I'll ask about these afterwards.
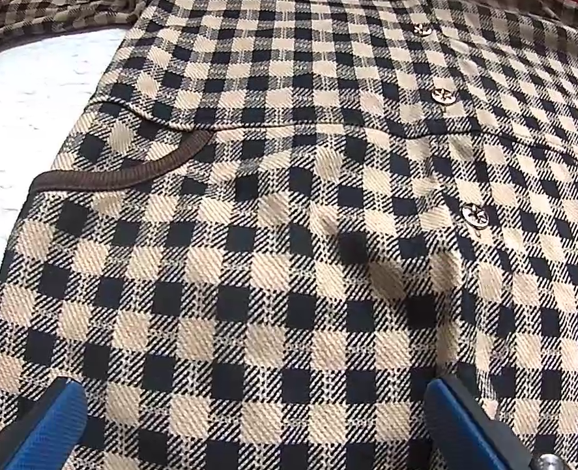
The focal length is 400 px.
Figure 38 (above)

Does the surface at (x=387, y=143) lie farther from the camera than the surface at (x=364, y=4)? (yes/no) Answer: No
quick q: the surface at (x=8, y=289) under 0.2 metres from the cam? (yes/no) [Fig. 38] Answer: Yes
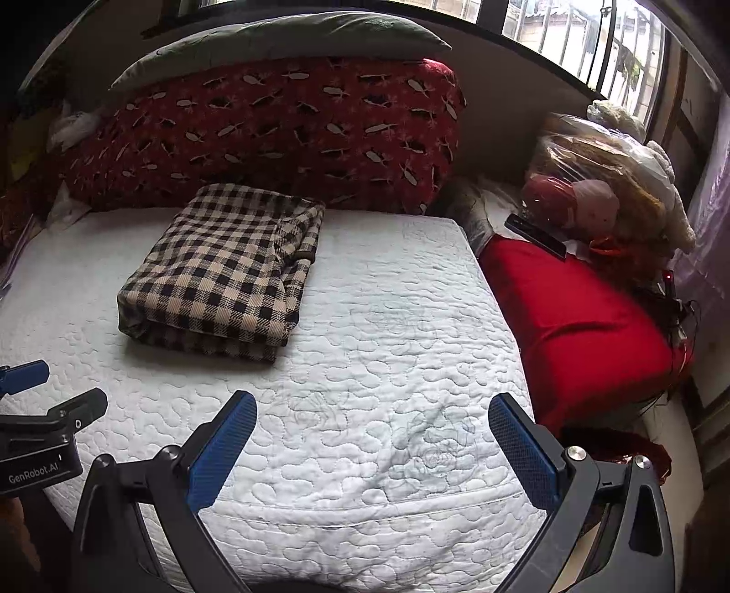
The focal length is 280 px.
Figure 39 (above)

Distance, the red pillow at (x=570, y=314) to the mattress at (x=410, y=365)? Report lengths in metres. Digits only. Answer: 0.375
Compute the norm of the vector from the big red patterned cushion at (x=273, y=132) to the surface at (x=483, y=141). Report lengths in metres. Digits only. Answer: 0.593
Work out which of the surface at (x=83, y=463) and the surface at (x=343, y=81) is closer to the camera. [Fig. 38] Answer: surface at (x=83, y=463)
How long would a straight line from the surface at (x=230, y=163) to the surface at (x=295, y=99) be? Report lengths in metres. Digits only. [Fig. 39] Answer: 0.193
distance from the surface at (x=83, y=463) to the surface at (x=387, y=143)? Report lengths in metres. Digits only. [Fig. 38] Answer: 0.186
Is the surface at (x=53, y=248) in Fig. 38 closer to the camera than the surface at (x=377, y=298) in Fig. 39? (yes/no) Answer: Yes
